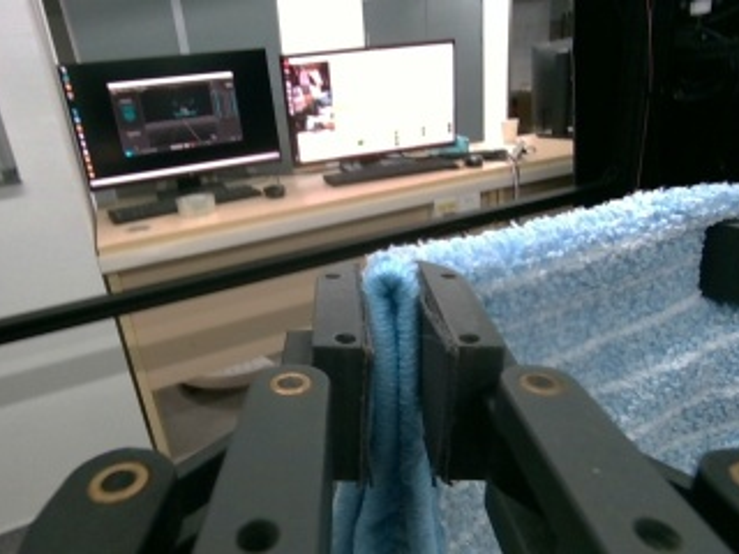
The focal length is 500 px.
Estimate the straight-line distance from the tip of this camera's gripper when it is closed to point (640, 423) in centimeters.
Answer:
8.3

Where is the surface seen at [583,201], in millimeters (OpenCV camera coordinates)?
(564, -199, 1371)

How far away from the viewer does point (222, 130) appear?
5.147 ft

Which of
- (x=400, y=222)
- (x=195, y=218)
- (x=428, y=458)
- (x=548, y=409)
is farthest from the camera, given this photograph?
(x=400, y=222)

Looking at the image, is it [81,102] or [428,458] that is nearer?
[428,458]

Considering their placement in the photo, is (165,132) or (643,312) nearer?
(643,312)

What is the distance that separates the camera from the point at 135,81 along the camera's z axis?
1.413 meters

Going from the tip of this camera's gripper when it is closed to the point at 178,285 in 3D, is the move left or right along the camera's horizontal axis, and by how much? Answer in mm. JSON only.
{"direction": "left", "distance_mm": 362}

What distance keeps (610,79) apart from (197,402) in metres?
1.631

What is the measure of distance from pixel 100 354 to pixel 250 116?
869mm

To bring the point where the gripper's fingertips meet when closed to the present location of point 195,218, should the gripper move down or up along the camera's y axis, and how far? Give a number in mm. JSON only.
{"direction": "up", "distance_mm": 163}

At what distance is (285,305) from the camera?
1.426m

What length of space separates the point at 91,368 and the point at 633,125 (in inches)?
59.39

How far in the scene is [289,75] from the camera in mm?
1556

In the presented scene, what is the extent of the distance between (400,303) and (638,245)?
8.2 cm

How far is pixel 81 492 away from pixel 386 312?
2.23 inches

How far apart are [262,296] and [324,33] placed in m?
1.581

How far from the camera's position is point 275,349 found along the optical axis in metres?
1.450

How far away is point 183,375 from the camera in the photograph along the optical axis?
1.329 metres

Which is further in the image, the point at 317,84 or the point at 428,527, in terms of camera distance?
the point at 317,84

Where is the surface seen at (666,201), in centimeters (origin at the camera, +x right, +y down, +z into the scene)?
(8.6, -2.2, 15.1)

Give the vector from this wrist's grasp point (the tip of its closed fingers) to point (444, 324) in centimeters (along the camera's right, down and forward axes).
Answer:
(1.0, 0.0, -3.3)

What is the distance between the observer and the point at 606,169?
4.689 ft

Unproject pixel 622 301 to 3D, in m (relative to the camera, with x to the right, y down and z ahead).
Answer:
(0.066, 0.006, 0.136)

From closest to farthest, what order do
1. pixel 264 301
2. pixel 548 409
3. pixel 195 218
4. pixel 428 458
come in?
pixel 548 409
pixel 428 458
pixel 195 218
pixel 264 301

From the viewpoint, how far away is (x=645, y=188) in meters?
1.411

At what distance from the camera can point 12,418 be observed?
1.114 metres
